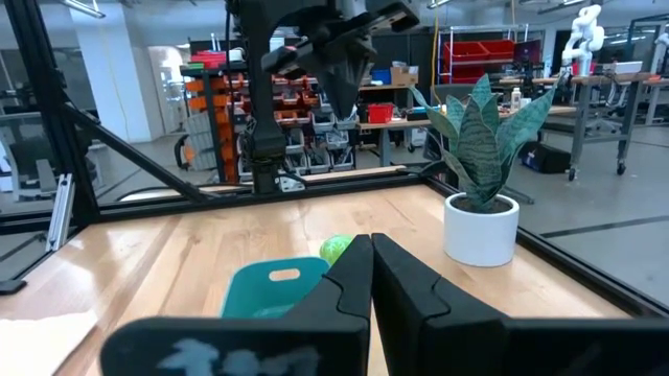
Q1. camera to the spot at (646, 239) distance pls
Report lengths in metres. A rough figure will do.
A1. around 2.1 m

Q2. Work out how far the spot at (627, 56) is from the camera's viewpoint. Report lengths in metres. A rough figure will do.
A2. around 3.4 m

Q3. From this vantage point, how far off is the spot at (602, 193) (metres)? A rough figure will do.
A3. around 2.8 m

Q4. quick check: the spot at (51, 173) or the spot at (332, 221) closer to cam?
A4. the spot at (332, 221)

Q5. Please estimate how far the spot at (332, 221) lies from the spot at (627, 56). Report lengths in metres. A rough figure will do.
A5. around 4.4 m

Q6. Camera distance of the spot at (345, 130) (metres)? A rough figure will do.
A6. around 2.3 m

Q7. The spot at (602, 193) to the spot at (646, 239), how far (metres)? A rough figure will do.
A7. around 0.9 m

